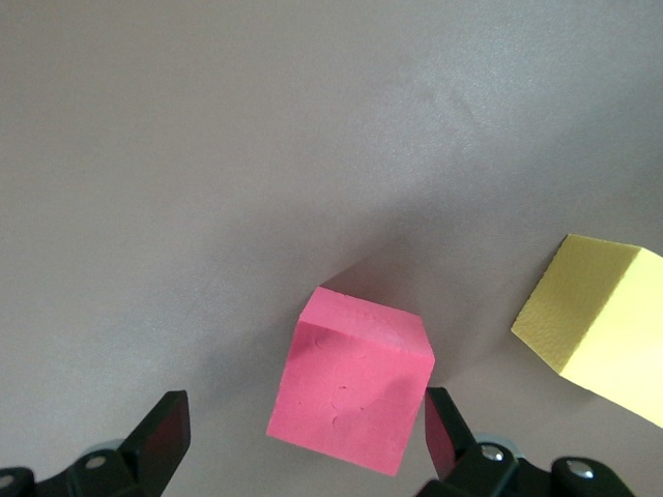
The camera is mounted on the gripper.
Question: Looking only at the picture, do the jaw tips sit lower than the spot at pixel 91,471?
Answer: no

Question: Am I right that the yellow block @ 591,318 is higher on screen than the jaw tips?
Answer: yes

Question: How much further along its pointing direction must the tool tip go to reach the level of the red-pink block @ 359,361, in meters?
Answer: 0.010

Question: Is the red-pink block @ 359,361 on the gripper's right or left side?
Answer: right

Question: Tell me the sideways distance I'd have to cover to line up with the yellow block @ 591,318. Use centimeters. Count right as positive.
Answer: +11.6

